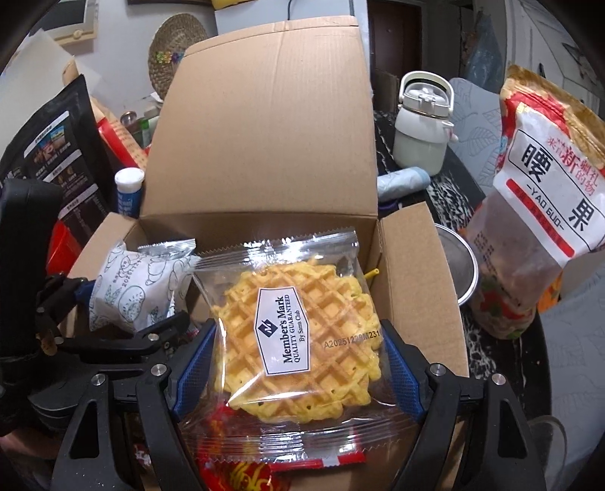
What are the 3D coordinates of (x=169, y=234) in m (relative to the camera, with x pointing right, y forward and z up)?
(-0.132, 0.213, 0.024)

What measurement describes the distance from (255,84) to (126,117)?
42.2 cm

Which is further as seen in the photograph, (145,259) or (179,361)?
(145,259)

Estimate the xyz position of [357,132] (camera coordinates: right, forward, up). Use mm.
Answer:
(48, 164, 101)

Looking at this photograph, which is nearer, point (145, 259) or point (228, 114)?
point (145, 259)

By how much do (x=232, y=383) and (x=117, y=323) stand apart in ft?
0.385

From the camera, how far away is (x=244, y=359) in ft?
0.295

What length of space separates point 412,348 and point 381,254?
0.082 m

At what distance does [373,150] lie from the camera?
0.165 metres

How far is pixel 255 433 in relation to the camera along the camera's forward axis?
88mm

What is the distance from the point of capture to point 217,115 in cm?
18.3

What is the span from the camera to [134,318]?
0.129 metres

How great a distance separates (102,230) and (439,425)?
269 mm

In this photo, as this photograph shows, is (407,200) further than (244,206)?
Yes

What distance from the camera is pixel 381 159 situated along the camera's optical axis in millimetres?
402

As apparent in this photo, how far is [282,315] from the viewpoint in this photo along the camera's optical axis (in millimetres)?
99

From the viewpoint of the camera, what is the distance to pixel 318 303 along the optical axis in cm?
10.4

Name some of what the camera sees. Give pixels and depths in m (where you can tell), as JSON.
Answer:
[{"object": "box", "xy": [265, 132], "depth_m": 0.176}, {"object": "clear waffle packet", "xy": [299, 332]}, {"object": "cashew bag", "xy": [545, 196]}, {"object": "metal bowl", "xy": [463, 272], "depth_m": 0.178}, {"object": "white kettle", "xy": [422, 125], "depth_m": 0.279}]
